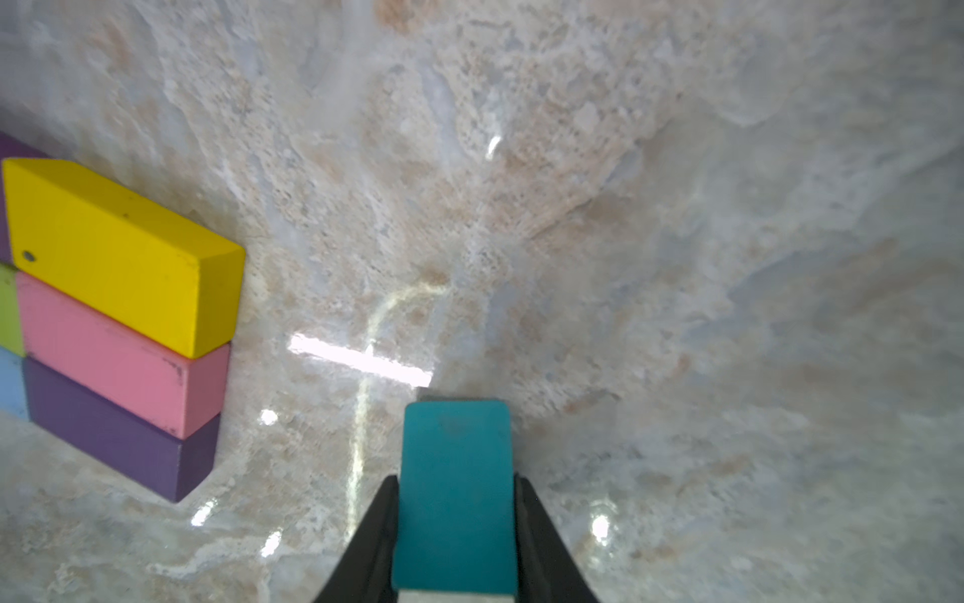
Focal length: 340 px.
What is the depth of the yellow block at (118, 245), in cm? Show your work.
Physical span: about 3.3 cm
Opposite edges: (89, 305), (143, 197)
Span in the image = sqrt((143 - 89)^2 + (305 - 197)^2) = 121 px
Distance from the camera = focal length * physical span / span in the image = 340 * 3.3 / 121 = 9.3 cm
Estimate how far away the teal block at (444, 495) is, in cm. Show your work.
Physical span: about 2.8 cm
Opposite edges: (399, 494), (513, 498)
Span in the image = sqrt((513 - 399)^2 + (498 - 494)^2) = 114 px
Distance from the camera = focal length * physical span / span in the image = 340 * 2.8 / 114 = 8.4 cm
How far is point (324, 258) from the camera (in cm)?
9.3
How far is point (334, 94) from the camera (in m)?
0.080
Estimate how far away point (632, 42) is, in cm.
6.6
